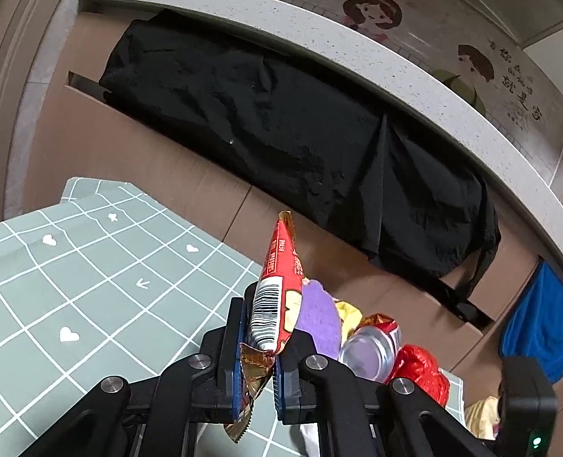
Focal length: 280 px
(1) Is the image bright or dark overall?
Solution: Fairly bright
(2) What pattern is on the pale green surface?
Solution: White grid lines with small hearts
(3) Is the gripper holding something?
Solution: Yes, it is
(4) Depth reading at the snack wrapper @ (276, 289)? Use a full sentence.
Solution: The depth of the snack wrapper @ (276, 289) is 102 mm.
